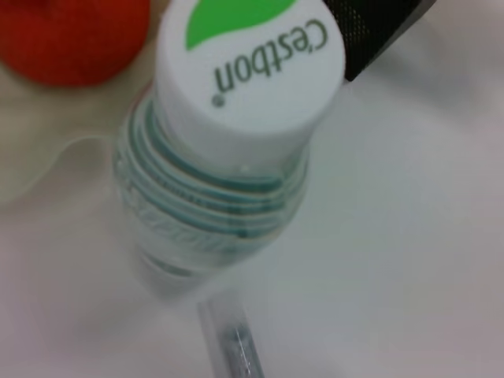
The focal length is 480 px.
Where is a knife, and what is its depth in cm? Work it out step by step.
Location: (232, 342)
Opposite edges: (207, 345), (251, 332)
Size in pixels = sqrt((251 - 207)^2 + (345 - 332)^2) = 46 px
Actual size ≈ 2.3 cm
Distance from the camera = focal length * actual size / size in pixels = 480 * 2.3 / 46 = 24.0 cm
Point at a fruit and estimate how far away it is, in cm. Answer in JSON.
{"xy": [72, 35], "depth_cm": 21.6}
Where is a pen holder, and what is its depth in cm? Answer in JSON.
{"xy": [370, 32], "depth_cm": 24.9}
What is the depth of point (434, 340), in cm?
26.3
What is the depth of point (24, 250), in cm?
23.8
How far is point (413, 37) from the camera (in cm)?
30.8
